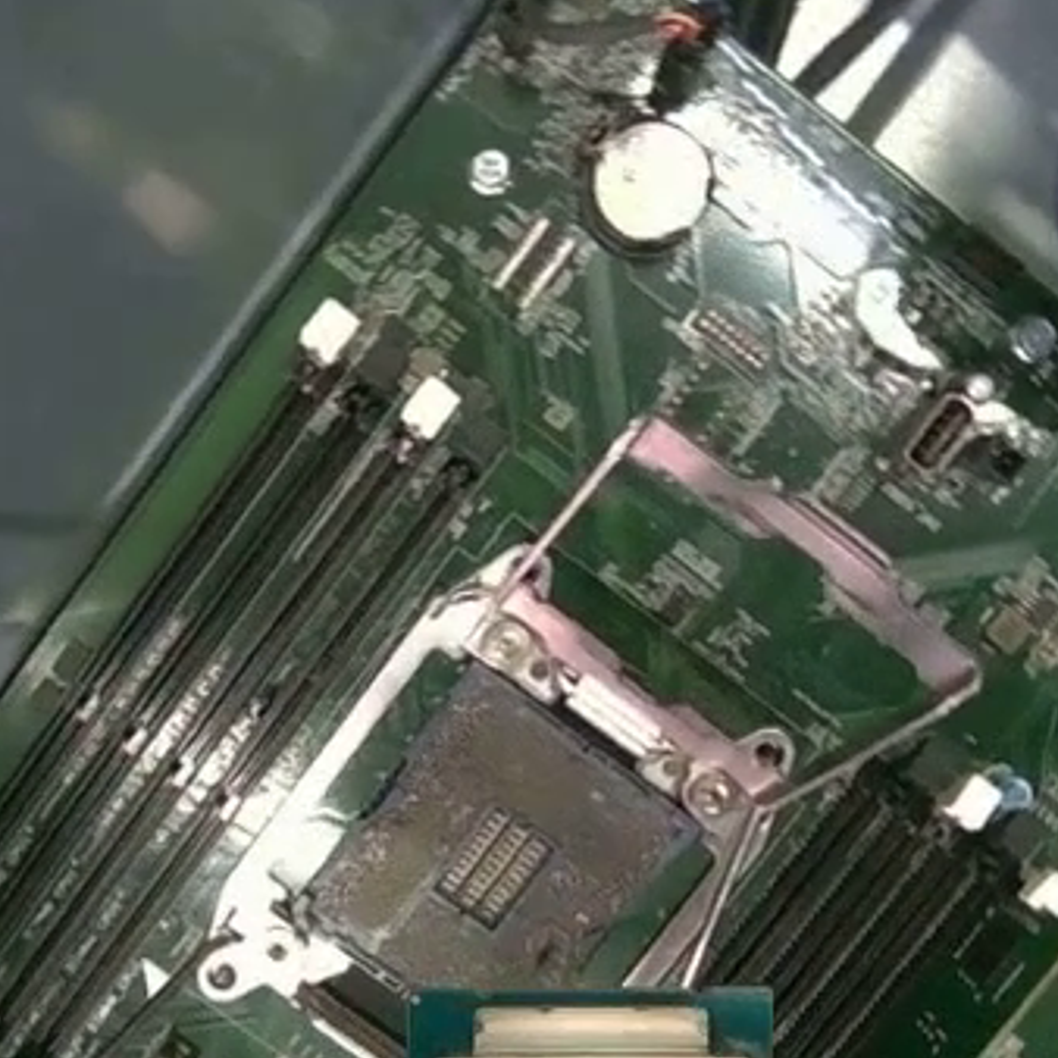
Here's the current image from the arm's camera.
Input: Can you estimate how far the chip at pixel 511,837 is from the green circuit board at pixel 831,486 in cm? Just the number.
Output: 8.7
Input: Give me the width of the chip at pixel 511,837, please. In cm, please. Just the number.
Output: 4.8
